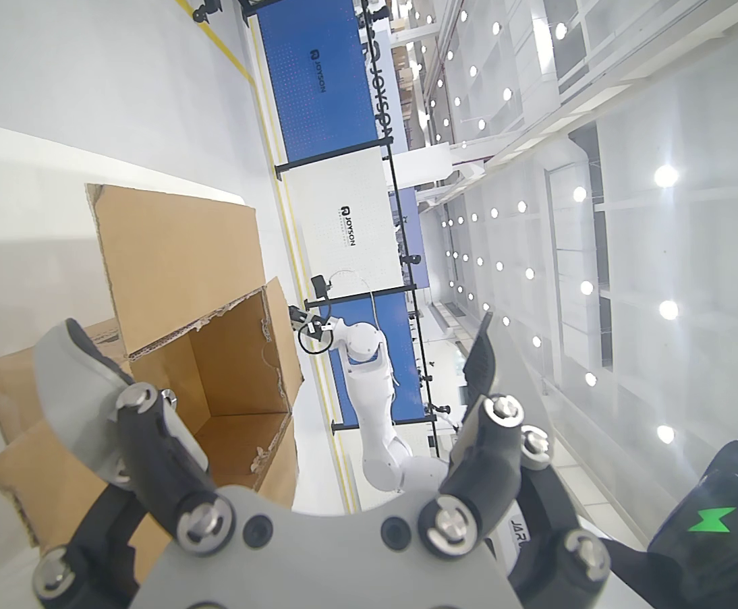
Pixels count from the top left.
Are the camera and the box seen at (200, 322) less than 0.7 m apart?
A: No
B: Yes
B
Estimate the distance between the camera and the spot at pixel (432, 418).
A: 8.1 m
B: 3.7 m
B
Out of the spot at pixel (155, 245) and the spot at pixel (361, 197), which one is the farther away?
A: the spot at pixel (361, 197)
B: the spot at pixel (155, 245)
A
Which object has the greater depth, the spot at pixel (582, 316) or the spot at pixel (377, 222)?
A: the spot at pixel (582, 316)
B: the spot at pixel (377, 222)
A
